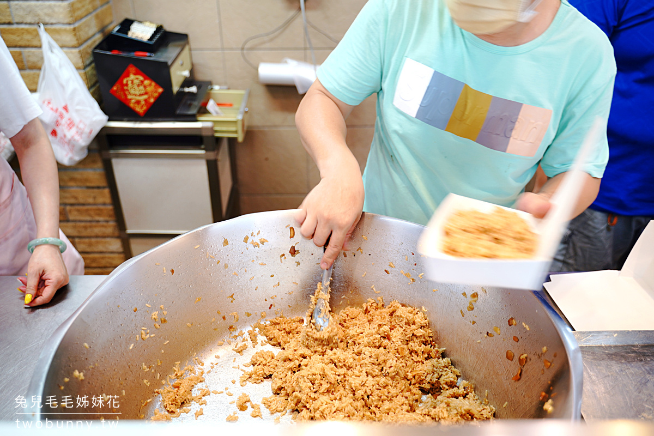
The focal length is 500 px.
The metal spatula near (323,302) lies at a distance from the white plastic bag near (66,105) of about 1036 millimetres.
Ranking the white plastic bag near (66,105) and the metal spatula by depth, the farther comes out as the white plastic bag.
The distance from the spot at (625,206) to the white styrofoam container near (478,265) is 705 millimetres.
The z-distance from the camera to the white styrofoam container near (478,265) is 638 millimetres.
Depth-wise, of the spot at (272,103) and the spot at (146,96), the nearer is the spot at (146,96).
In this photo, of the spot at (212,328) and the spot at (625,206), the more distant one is the spot at (625,206).
